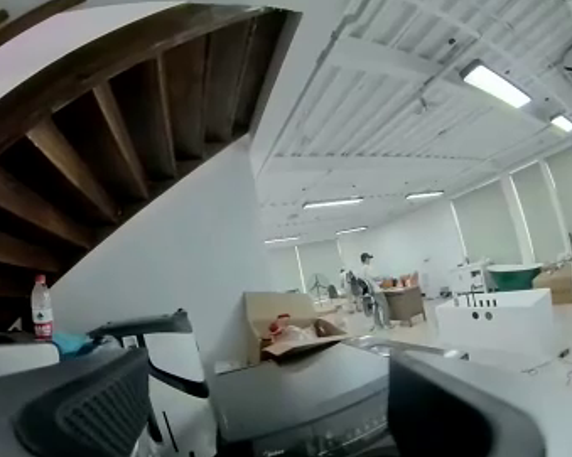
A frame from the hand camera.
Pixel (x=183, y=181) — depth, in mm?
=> 1900 millimetres
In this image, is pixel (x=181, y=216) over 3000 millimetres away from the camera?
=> no
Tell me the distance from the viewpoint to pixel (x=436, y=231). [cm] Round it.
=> 549 centimetres
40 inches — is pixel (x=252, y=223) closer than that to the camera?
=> no
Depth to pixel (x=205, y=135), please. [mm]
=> 1881 millimetres
